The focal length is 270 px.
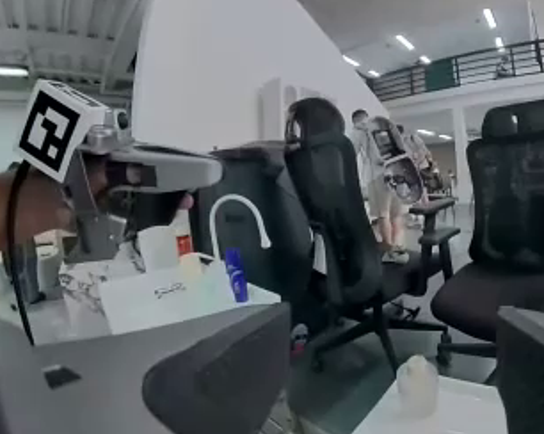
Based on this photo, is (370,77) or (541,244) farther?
(370,77)

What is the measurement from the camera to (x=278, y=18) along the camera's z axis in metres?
2.900

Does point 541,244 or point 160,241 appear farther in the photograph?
point 160,241

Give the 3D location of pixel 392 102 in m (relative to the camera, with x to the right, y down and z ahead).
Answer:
(2.890, -2.941, 5.947)

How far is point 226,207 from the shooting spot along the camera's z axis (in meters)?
1.387

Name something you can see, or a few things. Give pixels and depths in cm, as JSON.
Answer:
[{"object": "bottle", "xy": [420, 385], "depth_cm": 35.5}]

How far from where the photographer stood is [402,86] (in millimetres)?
5651

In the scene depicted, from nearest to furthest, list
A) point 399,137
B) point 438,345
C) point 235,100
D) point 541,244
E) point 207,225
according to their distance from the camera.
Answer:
point 541,244, point 438,345, point 207,225, point 399,137, point 235,100

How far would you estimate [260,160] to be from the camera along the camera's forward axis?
129.3 cm

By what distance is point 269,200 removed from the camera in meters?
1.333

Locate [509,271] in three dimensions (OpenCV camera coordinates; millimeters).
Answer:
(869, 250, 755)

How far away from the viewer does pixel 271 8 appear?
2.802m

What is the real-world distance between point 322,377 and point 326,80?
348.3 centimetres

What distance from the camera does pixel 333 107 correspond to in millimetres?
891

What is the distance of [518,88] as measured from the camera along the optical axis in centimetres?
347.4

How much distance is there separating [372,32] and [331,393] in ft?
25.740

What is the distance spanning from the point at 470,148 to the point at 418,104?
18.511ft

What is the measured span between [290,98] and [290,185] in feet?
5.783
